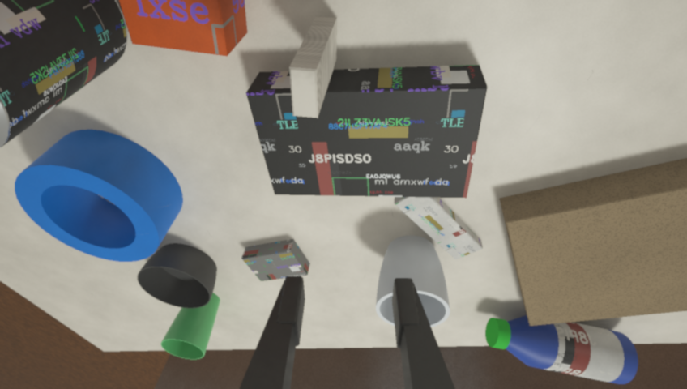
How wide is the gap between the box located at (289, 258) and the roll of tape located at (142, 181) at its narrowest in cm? 7
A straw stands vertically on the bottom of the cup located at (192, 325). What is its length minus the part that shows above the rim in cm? 6
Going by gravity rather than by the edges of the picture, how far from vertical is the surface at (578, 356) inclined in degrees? 46
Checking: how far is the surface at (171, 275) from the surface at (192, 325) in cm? 6
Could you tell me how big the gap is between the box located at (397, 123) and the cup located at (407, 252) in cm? 7
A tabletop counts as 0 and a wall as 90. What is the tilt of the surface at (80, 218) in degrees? 90
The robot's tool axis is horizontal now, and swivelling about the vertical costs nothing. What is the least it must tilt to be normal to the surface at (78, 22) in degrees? 0
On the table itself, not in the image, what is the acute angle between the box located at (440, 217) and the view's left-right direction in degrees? 46
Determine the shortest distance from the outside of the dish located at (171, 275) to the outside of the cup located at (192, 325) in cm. 1
